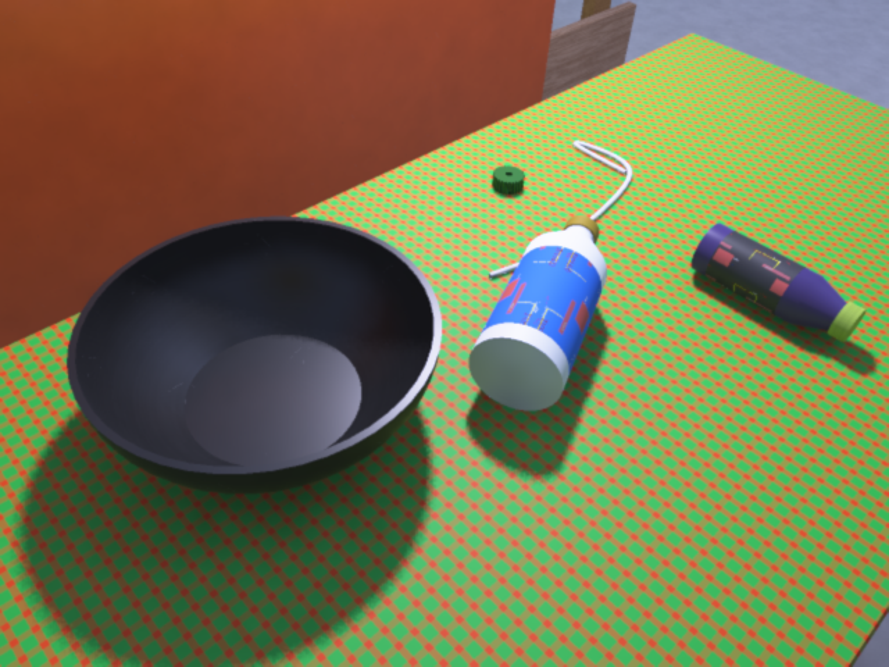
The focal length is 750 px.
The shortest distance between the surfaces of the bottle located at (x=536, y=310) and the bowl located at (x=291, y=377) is 2.8 cm.
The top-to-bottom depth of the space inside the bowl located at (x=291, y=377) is 7.2 cm.
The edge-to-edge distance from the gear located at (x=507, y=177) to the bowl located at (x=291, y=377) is 21.5 cm.
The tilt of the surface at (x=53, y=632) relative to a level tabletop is 0 degrees.
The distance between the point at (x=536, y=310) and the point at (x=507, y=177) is 25.9 cm.
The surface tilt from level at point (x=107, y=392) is 58 degrees.
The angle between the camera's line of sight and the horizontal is 44 degrees.
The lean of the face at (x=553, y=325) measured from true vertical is 63 degrees.
